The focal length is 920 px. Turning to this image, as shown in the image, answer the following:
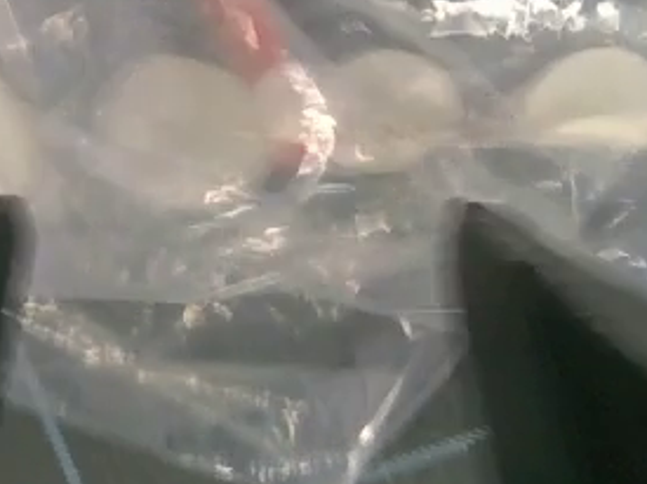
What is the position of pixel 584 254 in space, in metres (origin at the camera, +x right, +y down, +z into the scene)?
(0.052, 0.002, 0.191)

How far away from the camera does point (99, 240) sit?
0.186 meters

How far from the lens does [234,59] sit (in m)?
0.180

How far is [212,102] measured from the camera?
0.182 m

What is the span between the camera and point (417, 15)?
175 millimetres

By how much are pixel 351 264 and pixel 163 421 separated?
0.176 feet

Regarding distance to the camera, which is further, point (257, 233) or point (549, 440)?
point (257, 233)

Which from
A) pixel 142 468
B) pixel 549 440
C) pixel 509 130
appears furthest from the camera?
pixel 142 468

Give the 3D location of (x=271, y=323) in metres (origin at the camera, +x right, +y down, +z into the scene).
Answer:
(-0.011, 0.016, 0.192)

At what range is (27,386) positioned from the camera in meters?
0.202

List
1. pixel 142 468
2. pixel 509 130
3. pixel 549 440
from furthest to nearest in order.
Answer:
pixel 142 468, pixel 509 130, pixel 549 440

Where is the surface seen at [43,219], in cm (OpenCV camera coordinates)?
(-5.7, -0.4, 18.6)

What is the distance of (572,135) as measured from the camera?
0.601 feet

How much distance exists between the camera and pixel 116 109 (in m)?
0.183

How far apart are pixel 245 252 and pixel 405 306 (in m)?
0.034

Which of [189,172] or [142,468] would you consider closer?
[189,172]

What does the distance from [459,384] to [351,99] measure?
67 millimetres

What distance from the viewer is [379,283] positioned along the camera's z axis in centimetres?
19.0

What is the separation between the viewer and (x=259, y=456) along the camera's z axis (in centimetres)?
20.2

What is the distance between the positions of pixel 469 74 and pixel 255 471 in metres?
0.096

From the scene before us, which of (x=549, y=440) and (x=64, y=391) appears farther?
(x=64, y=391)

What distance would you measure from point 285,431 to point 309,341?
2.0 centimetres

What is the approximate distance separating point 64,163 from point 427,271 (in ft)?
0.251
